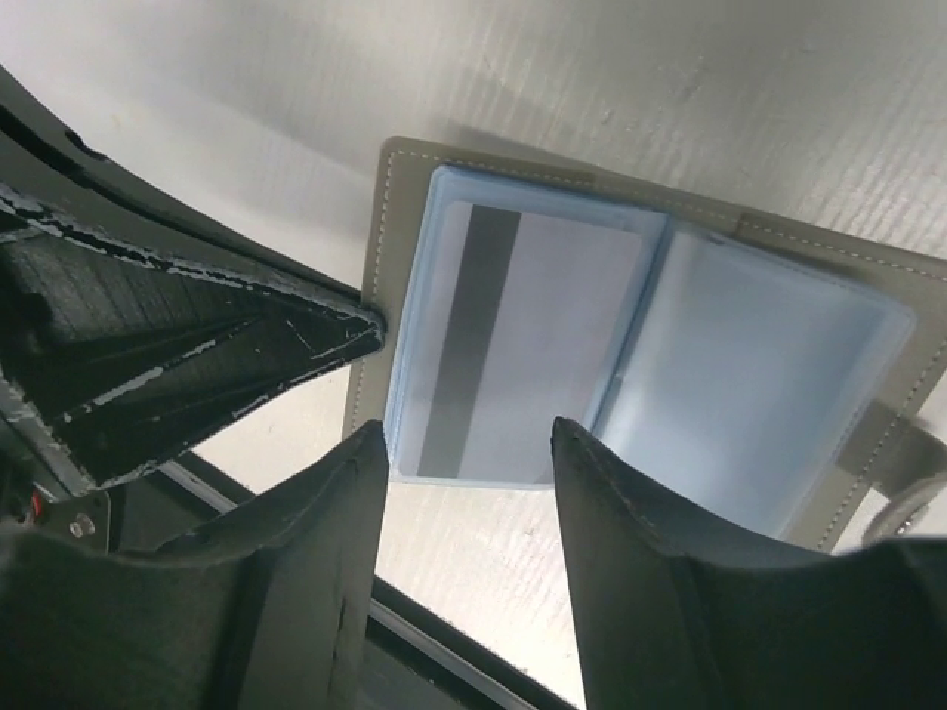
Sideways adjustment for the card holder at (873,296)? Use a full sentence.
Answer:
The TCP must translate sideways to align with the card holder at (873,296), by 10.0 centimetres to the right.
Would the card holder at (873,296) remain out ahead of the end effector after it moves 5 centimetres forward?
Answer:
No
